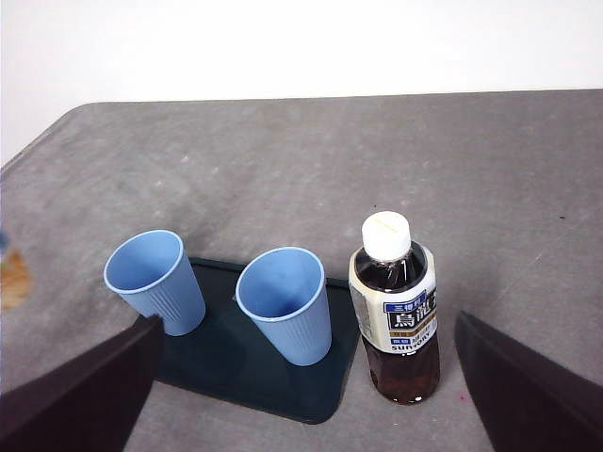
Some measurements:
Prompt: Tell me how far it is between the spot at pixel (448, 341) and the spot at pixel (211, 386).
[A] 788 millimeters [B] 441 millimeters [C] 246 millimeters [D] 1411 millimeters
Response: C

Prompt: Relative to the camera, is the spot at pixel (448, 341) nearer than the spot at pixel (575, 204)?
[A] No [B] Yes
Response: B

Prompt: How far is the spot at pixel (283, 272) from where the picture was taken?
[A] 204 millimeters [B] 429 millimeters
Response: B

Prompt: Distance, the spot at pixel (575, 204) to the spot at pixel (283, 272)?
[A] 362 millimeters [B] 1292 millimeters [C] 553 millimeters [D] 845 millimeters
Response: A

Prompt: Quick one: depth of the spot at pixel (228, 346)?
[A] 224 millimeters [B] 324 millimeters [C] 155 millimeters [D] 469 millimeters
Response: D

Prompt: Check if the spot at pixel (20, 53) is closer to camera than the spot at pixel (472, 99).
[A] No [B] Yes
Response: A

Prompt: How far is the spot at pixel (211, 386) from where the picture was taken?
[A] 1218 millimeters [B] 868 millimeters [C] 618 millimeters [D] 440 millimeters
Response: D

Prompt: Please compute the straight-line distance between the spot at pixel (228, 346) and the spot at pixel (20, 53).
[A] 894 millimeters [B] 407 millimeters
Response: A

